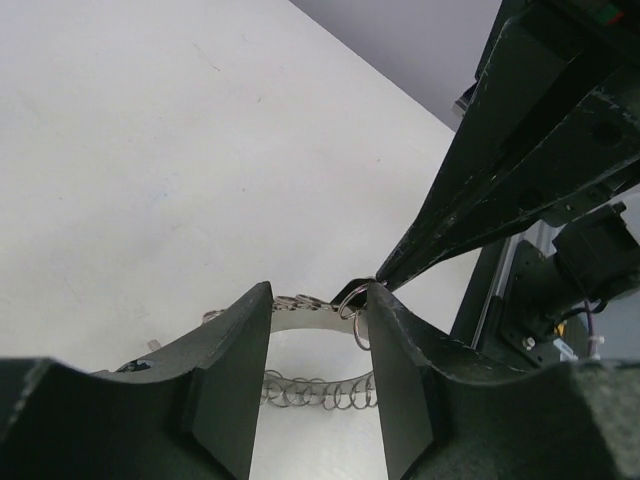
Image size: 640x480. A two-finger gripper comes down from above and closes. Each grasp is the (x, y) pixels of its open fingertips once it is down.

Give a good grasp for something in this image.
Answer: [[342, 369], [350, 406]]

